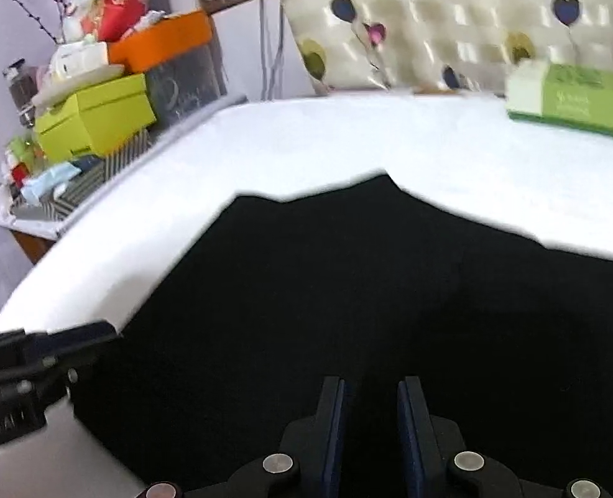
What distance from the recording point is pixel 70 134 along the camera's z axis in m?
0.577

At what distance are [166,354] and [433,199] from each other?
0.676 ft

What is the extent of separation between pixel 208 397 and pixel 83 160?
0.563 metres

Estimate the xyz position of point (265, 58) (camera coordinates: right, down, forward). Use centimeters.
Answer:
(-9.5, -38.8, 71.3)

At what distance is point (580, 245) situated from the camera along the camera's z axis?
0.190 metres

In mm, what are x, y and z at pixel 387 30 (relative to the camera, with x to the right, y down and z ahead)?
(105, -328, 496)

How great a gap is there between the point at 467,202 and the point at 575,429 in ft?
0.589

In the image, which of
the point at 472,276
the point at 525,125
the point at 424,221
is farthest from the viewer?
the point at 525,125

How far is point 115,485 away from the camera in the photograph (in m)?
0.154

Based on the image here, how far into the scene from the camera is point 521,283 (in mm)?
162

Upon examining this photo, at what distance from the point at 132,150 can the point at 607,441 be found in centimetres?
70.5

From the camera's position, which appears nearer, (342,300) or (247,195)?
(342,300)

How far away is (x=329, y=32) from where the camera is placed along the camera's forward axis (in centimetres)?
50.1

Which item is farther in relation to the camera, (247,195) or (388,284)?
(247,195)

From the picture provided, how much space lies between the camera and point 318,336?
0.591 ft

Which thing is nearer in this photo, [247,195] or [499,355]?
[499,355]

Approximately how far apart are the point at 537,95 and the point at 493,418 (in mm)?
334

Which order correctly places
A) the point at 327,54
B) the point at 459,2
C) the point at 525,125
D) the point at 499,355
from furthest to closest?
the point at 327,54, the point at 459,2, the point at 525,125, the point at 499,355

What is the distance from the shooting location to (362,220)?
23.2cm

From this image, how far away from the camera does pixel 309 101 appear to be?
53.4cm

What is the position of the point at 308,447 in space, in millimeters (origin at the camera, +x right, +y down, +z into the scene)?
(-1, 46, 80)

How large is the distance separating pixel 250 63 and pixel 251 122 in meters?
0.303

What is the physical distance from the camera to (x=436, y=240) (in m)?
0.199
